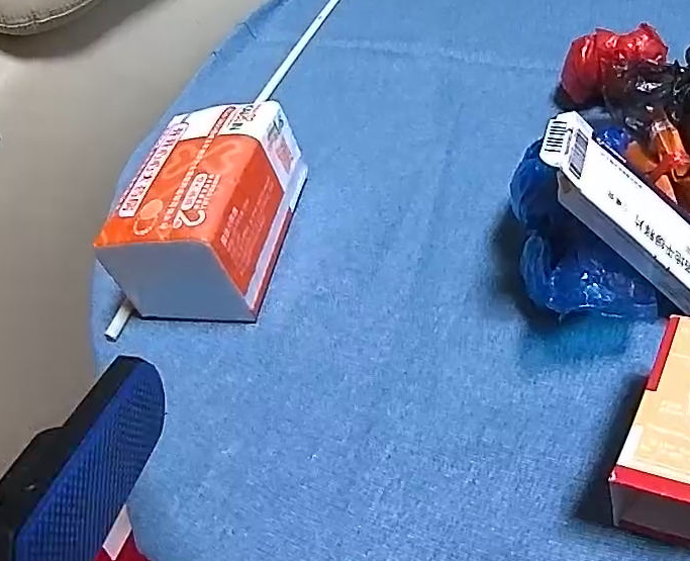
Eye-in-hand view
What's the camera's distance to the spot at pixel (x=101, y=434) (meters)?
Estimated at 0.095 m.

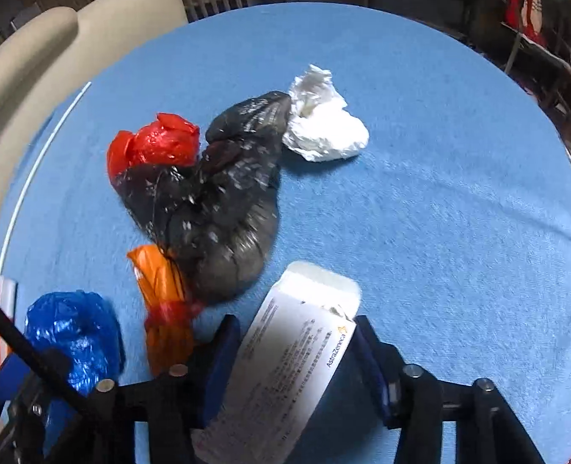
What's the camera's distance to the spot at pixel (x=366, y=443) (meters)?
Estimated at 0.100 m.

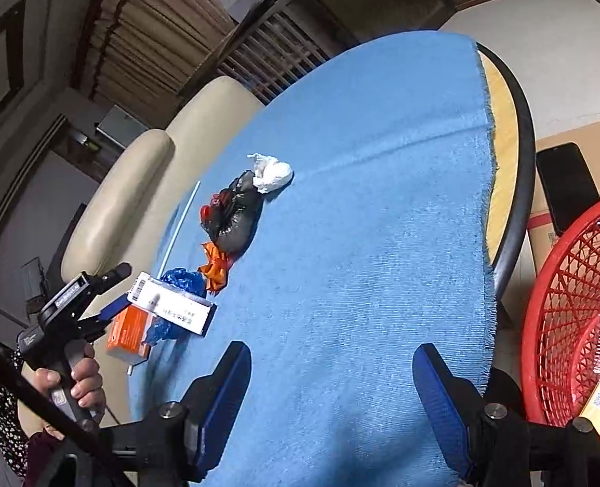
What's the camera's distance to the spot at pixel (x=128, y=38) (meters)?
Estimated at 2.778 m.

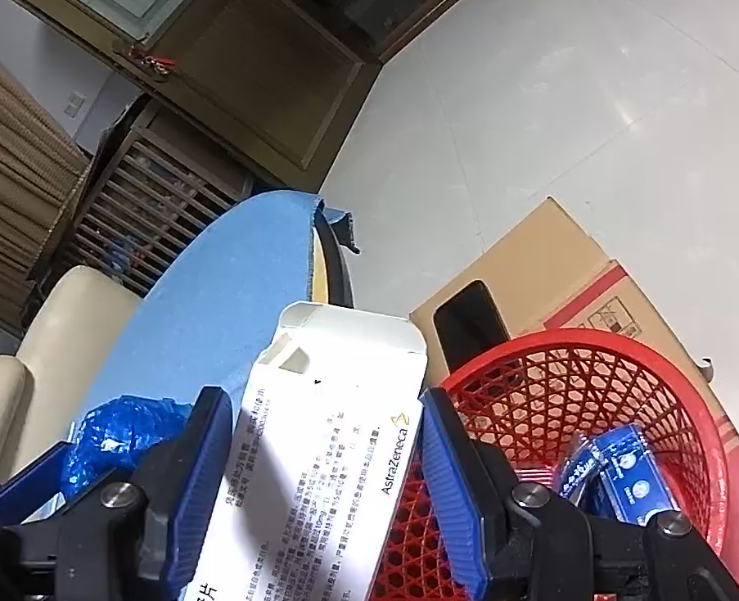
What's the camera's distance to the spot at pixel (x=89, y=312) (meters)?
Estimated at 1.170 m.

